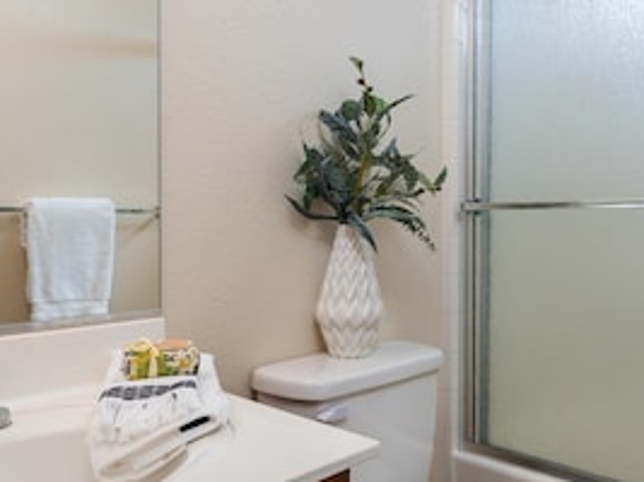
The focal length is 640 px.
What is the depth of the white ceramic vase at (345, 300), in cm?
139.2
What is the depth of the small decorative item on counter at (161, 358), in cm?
95.2
